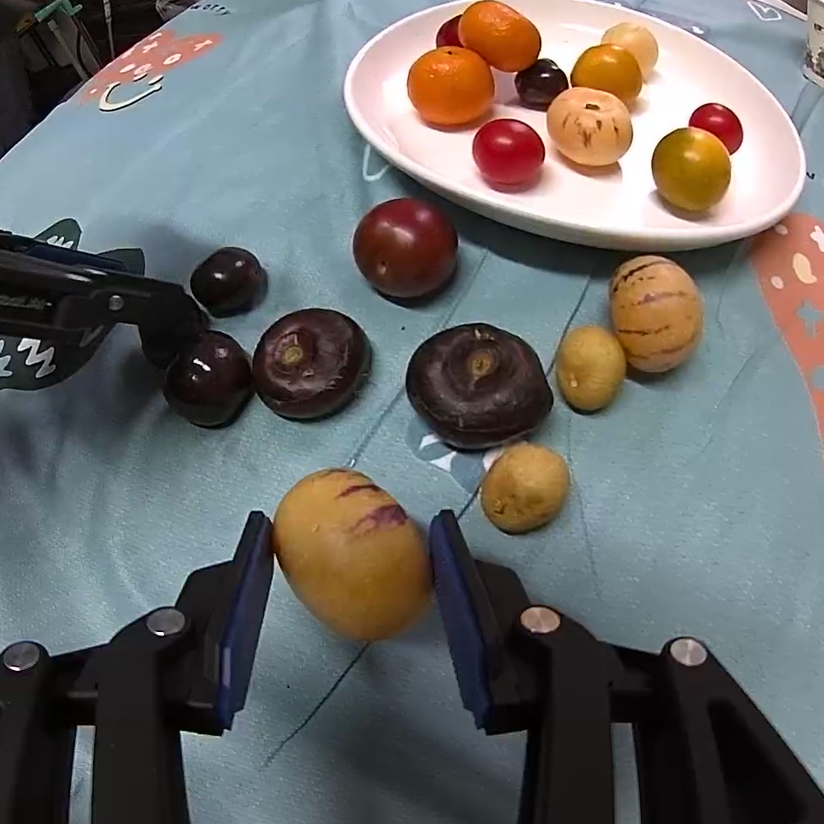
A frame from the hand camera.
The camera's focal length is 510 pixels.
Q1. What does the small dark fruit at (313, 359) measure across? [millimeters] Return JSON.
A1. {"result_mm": 44}

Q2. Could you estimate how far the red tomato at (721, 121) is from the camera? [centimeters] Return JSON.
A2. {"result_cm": 17.8}

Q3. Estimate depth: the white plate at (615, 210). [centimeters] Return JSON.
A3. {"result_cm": 19.3}

